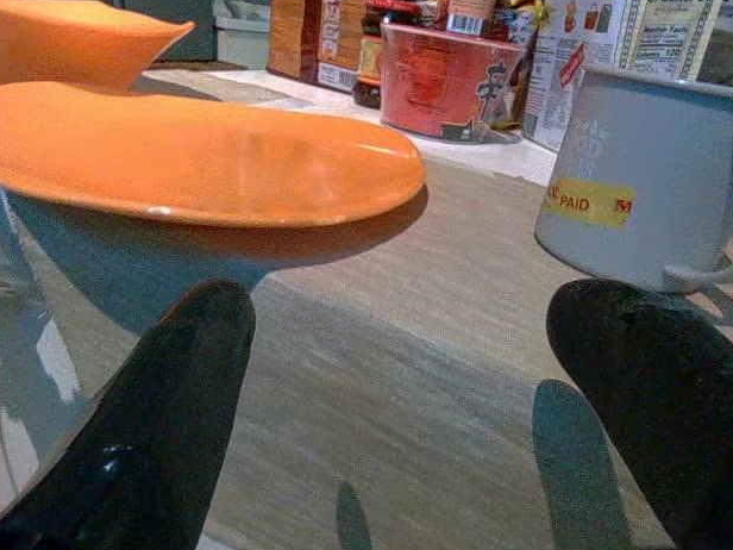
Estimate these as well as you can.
So how far away from us is the spot at pixel [687, 529] in this picture in inches? -> ~2.7 inches
Is the spot at pixel [682, 56] nearer to the camera than the spot at pixel [652, 502], or the other way round? -> the spot at pixel [652, 502]
I'd like the distance from the camera to the spot at pixel [270, 222]. [inches] -> ~6.2 inches
Compute the depth of the spot at pixel [486, 179] in camera coordinates. [inches] -> ~12.7 inches
Can you tell how far the spot at pixel [624, 101] is from the camera in inches? -> ~7.0 inches
What's the camera's distance to the spot at pixel [487, 23] in inches? -> ~16.7 inches
